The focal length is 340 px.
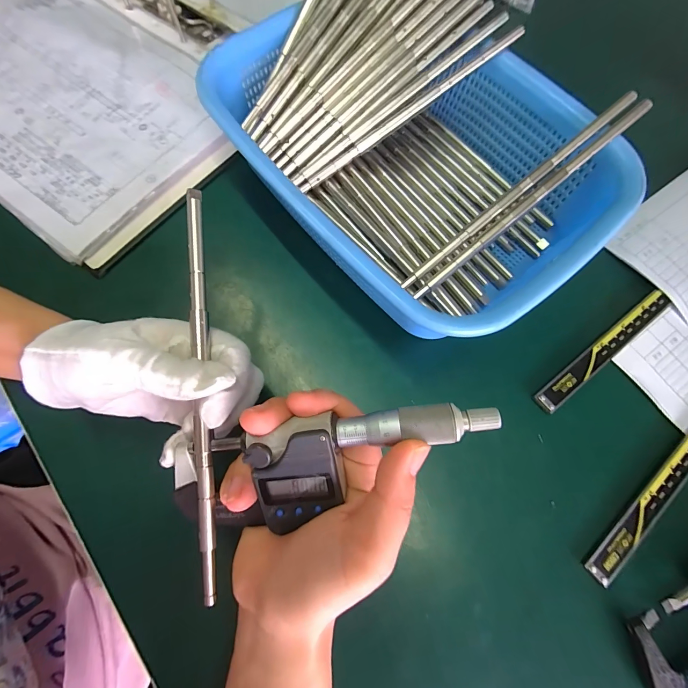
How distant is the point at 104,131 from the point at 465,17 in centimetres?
31.4

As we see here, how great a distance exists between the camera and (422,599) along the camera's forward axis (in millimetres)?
217

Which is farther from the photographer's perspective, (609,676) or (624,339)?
(624,339)

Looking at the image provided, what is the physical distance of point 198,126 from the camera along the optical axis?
0.306 meters

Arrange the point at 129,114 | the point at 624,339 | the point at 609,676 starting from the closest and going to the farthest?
the point at 609,676 < the point at 624,339 < the point at 129,114

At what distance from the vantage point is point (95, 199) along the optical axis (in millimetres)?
281

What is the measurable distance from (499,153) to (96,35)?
1.326 ft

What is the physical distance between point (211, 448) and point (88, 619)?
0.766ft

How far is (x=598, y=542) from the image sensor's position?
0.718 ft

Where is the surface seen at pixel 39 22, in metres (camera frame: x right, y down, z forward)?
(-0.296, -0.313, 0.331)

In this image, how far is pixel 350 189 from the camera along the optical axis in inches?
10.78

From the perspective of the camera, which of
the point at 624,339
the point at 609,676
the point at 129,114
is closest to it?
the point at 609,676

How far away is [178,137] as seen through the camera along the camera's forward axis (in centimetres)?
30.5

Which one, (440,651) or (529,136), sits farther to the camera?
(529,136)

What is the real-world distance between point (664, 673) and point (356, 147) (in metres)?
0.387

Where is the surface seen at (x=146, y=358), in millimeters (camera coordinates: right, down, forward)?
(-97, 7, 167)

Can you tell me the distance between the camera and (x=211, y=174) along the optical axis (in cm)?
30.4

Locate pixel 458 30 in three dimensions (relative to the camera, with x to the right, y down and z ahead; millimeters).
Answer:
(87, -239, 259)

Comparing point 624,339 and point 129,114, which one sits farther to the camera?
point 129,114

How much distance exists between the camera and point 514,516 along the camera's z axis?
22.9cm

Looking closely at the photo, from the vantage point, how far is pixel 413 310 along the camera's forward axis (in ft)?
0.634

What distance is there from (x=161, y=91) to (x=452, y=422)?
0.383 metres

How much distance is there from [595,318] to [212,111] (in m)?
0.321
